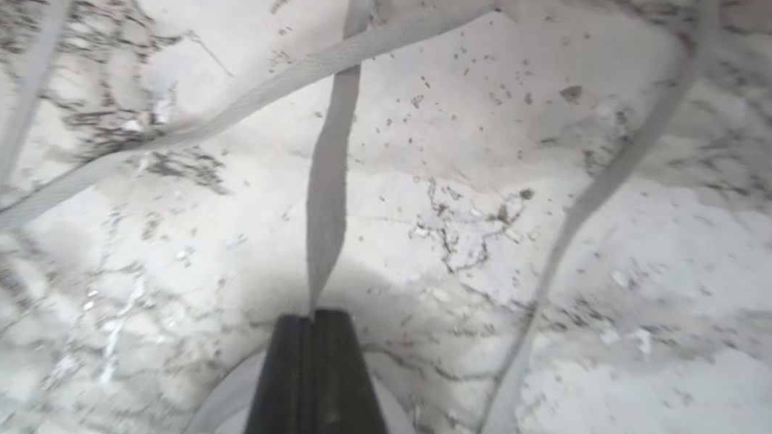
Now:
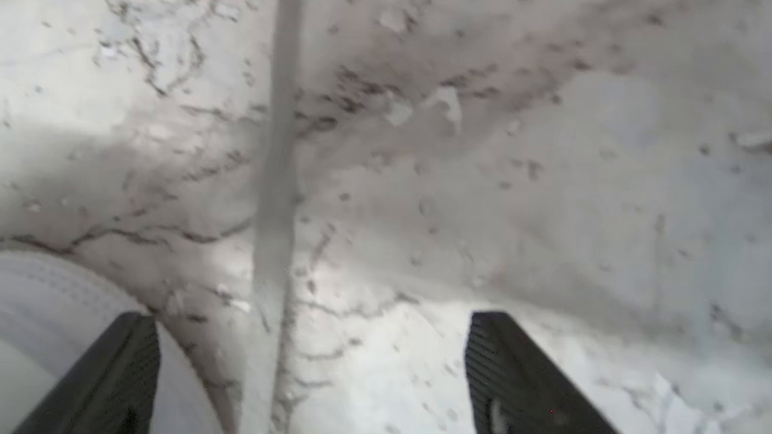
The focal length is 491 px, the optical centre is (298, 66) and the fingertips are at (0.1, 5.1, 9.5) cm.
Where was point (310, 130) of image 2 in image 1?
[548, 328]
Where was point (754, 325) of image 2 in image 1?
out of view
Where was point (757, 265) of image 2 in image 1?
out of view
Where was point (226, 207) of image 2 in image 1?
[473, 360]
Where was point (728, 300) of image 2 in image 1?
out of view
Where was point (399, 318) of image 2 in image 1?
out of view
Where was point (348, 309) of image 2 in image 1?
out of view
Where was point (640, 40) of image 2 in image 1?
[770, 342]
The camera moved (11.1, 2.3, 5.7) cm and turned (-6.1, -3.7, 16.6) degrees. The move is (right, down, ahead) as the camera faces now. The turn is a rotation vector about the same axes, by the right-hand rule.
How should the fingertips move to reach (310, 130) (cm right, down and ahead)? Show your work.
In image 1: (548, 328)
Lens distortion: small
With the camera's turn undone = (548, 328) rotated by (6.1, 3.7, -16.6) degrees = (635, 189)
Parallax in x = 635 - 310 = 325 px
Pixels from centre = 635 - 298 = 337 px
Depth = (focal length * move right - pixels from centre * move ahead) / parallax = (491 * 11.1 - 337 * 5.7) / 325 = (5450.1 - 1920.9) / 325 = 3529.2 / 325 = 10.9 cm
Right of the camera = (x - centre x) * depth / focal length = (310 - 298) * 10.9 / 491 = 0.3 cm
Down from the camera = (y - centre y) * depth / focal length = (130 - 66) * 10.9 / 491 = 1.4 cm
From the fingertips = (right, down, depth) - fingertips = (0.3, 1.4, 10.9) - (0.1, 5.1, 9.5) = (0.2, -3.7, 1.4) cm
Is that point where the fingertips would close? no
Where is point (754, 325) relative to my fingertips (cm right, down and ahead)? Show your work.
In image 1: out of view, so can't triangulate
Depth ~ 9.9 cm
Right of the camera ~ 9.2 cm
Down from the camera ~ 4.9 cm
From the fingertips = (right, down, depth) - fingertips = (9.2, 4.9, 9.9) - (0.1, 5.1, 9.5) = (9.1, -0.2, 0.4) cm
Is that point where the fingertips would close? no
